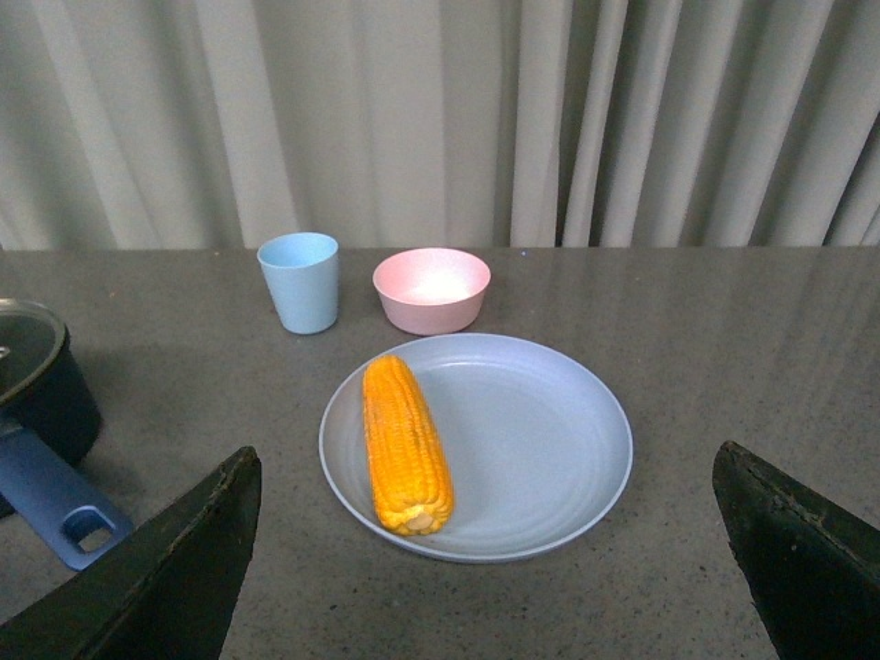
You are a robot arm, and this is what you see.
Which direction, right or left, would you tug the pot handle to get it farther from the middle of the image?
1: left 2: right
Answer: 1
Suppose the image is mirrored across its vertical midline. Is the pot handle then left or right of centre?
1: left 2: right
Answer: 2
